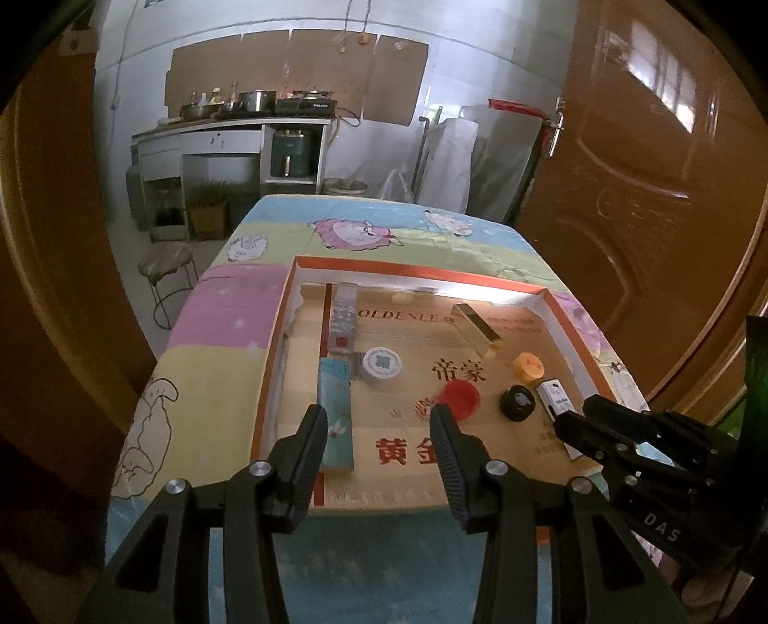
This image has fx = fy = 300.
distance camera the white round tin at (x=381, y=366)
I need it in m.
0.213 m
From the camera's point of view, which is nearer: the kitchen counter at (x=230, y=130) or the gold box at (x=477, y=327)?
The gold box
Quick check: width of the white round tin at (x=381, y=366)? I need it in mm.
31 mm
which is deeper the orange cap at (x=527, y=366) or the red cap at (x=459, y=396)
The orange cap
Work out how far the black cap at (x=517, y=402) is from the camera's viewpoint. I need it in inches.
8.3 in
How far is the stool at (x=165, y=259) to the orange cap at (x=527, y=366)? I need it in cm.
125.6 cm
